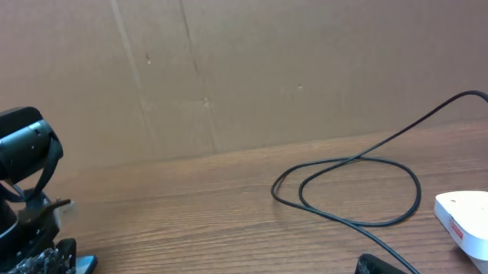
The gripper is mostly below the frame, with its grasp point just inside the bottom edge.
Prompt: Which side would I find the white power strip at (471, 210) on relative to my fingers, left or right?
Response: Right, no doubt.

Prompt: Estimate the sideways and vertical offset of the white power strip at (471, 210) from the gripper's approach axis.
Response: Move 25.5 cm to the right and 9.5 cm down.

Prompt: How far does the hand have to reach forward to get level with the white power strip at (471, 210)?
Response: 17.2 cm more.

